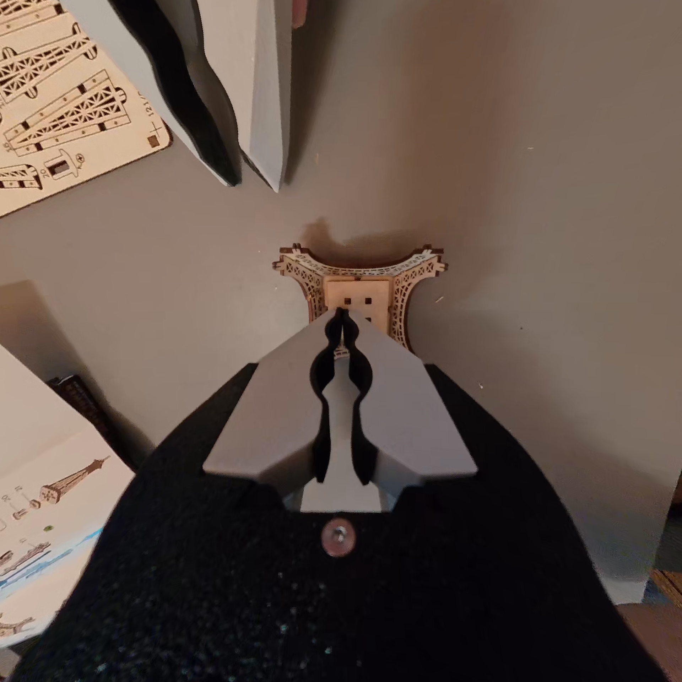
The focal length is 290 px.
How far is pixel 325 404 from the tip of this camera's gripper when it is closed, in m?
0.08

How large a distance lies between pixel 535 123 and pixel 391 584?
179mm

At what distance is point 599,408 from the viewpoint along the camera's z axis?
18.7cm

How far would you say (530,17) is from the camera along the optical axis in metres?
0.12

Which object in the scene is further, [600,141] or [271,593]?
[600,141]

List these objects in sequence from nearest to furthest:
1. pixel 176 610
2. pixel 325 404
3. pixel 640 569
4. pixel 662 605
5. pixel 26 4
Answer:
pixel 176 610
pixel 325 404
pixel 26 4
pixel 662 605
pixel 640 569

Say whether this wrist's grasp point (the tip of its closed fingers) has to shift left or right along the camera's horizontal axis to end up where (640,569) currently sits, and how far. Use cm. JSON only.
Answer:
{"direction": "right", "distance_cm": 26.1}

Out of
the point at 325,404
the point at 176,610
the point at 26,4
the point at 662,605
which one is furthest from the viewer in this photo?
the point at 662,605

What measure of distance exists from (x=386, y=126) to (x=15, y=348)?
10.05 inches

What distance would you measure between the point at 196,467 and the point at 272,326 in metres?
0.11

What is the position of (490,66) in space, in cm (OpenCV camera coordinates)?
(6.4, -11.7, 12.2)

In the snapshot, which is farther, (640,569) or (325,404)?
(640,569)

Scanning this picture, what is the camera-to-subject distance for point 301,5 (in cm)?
8.6

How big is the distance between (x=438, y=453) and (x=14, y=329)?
0.825 feet

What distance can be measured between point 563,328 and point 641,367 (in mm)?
59

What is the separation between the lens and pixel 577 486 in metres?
0.21

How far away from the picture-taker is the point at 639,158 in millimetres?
133

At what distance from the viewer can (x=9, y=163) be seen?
0.14 m

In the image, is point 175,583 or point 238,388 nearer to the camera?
point 175,583

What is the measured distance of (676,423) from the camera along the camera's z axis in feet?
0.62

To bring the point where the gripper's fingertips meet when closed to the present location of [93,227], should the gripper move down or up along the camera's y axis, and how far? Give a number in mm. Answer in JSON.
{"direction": "up", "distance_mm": 46}

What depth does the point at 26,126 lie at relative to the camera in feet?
0.44

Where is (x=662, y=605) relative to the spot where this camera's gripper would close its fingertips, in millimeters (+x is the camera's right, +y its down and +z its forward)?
(199, 178, 24)

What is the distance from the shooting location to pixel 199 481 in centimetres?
6.3

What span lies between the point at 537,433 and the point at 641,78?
0.627 ft

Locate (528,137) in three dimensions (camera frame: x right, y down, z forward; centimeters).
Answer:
(8.6, -9.4, 13.2)

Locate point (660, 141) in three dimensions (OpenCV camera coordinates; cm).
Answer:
(14.5, -9.1, 13.0)
